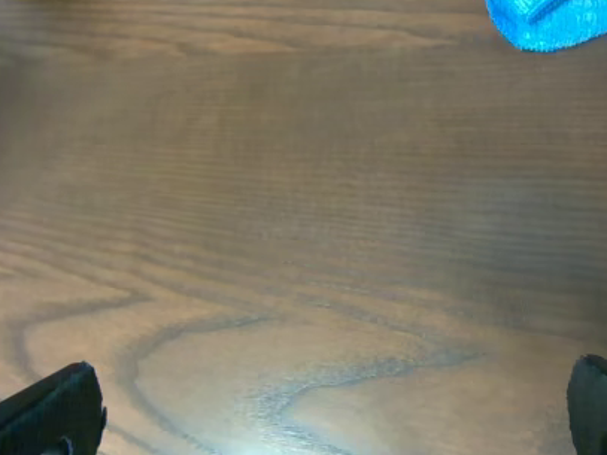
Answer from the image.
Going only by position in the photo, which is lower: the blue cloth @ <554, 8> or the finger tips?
the finger tips
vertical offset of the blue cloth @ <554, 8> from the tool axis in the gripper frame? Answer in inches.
2.7 inches up
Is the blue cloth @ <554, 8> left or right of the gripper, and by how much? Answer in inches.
4.8 inches right
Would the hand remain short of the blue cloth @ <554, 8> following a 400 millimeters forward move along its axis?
nope
